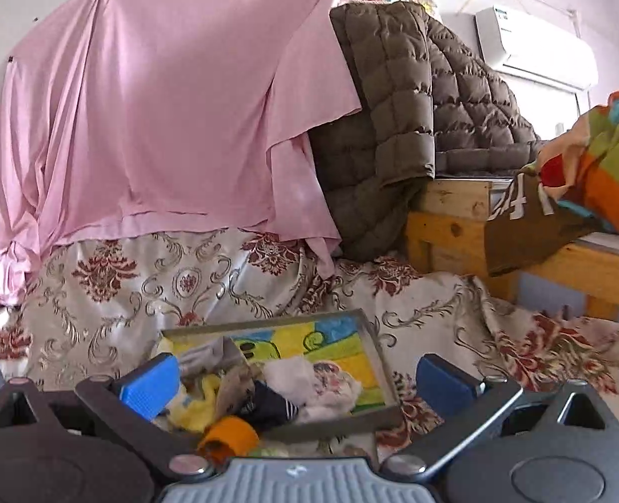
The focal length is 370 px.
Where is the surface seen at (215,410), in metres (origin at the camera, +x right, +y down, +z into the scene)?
(-0.102, 0.172, 0.369)

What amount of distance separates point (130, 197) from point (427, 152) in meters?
0.792

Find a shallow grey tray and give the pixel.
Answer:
(386, 388)

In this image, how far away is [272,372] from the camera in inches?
16.31

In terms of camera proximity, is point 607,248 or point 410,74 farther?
point 410,74

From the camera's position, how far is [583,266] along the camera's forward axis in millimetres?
368

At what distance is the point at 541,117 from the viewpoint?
148.3 centimetres

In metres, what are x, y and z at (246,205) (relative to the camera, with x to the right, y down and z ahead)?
(-0.182, -0.136, 1.069)

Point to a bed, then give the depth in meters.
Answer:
(244, 270), 0.724 meters

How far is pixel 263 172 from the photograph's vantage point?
1.065m

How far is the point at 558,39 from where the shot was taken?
125.9 cm

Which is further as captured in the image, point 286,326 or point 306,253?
point 306,253

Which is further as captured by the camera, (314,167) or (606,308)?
(314,167)

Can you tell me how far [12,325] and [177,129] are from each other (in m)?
0.723

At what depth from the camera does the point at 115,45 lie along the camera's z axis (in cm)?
94.8

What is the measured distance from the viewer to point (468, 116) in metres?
0.773

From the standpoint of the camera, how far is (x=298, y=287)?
0.723m

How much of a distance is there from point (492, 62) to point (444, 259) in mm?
1155

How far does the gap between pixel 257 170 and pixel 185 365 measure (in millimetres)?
758
